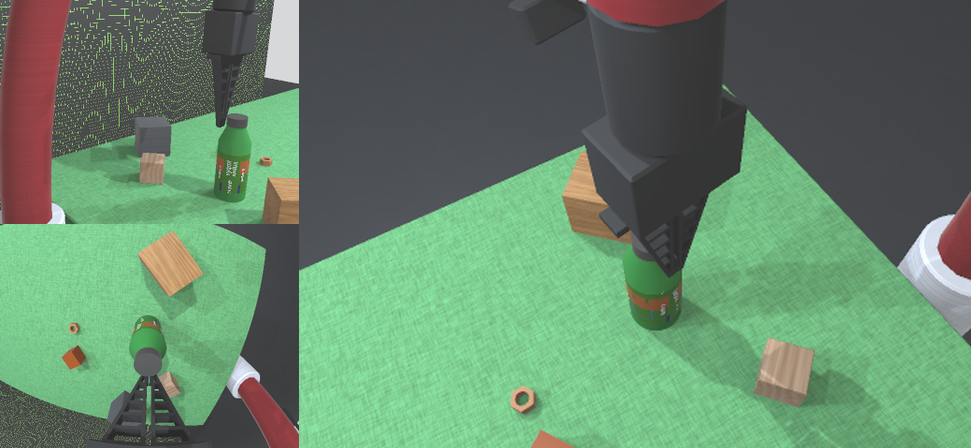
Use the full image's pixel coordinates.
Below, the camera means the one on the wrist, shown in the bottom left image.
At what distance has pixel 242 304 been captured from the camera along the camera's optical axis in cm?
25.6

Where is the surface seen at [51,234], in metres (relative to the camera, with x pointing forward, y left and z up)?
(0.199, 0.194, 0.197)

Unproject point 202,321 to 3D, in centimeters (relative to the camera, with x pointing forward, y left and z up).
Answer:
(26.8, -10.1, 2.7)

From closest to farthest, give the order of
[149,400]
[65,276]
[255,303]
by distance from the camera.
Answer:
[65,276] < [255,303] < [149,400]

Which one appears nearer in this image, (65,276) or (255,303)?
(65,276)

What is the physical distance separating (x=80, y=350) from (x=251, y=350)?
1.427 m

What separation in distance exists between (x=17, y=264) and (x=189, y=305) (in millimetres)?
387

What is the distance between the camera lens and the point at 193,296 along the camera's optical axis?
0.824 ft

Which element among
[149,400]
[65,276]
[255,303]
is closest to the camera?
[65,276]

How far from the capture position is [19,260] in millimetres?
210

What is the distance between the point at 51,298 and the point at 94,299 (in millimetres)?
97

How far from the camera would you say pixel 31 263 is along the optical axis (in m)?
0.216

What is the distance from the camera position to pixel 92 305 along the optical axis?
25.5cm

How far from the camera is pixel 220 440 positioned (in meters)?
1.780

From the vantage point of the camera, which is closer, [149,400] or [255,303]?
[255,303]

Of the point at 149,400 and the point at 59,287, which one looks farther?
the point at 149,400

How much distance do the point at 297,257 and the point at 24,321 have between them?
206.2 centimetres

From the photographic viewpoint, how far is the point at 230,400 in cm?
141.5

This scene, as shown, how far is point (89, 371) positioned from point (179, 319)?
0.222 m

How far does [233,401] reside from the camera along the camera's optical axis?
1425mm

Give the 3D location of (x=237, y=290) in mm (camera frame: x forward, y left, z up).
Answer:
(245, -171, 88)

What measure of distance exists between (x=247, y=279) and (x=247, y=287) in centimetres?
1.7

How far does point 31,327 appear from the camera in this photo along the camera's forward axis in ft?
0.879
